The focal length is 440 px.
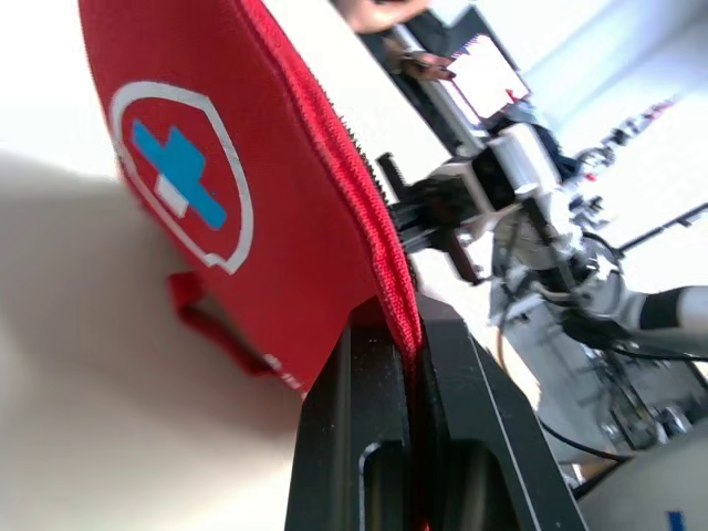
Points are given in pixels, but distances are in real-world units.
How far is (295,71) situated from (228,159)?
0.164 feet

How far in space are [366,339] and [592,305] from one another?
1.351 feet

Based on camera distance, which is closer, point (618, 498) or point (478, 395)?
point (478, 395)

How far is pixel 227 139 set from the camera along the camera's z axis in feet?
0.36

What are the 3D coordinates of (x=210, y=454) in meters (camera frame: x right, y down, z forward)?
(-0.062, 0.078, 0.182)

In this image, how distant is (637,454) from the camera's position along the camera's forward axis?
1.190ft

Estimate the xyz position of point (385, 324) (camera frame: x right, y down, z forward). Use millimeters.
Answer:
(5, 9, 73)

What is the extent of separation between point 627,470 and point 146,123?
0.41 metres

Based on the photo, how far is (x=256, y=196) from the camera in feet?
0.38

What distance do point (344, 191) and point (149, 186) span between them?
13.1 cm

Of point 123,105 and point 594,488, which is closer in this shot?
point 123,105

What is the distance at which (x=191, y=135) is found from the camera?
0.409ft

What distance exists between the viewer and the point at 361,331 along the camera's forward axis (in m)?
0.07

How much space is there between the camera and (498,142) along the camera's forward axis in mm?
281

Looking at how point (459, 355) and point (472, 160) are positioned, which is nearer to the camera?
point (459, 355)

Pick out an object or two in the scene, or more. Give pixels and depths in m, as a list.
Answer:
- white shield emblem (181,177): 0.145 m

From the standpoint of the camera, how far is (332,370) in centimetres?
6.6

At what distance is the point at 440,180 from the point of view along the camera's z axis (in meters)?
0.31
